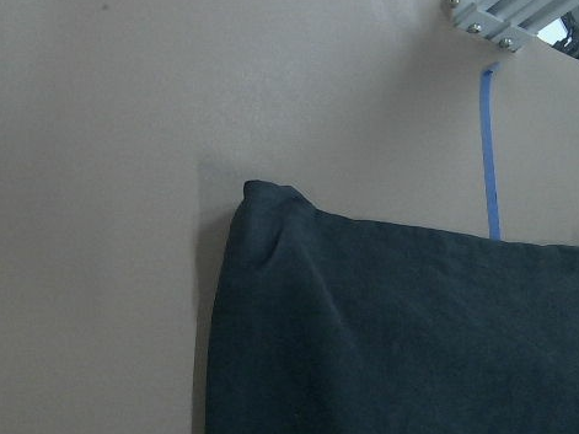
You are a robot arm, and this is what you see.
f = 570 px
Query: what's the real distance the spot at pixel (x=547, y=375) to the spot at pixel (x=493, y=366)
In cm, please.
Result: 4.5 centimeters
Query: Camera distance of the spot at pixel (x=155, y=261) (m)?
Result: 0.278 meters
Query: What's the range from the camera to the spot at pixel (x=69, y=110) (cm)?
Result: 27.9 centimeters
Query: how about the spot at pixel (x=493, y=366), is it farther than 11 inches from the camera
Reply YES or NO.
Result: YES
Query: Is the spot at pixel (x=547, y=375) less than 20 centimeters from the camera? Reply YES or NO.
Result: NO
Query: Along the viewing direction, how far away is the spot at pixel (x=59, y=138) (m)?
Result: 0.272 meters
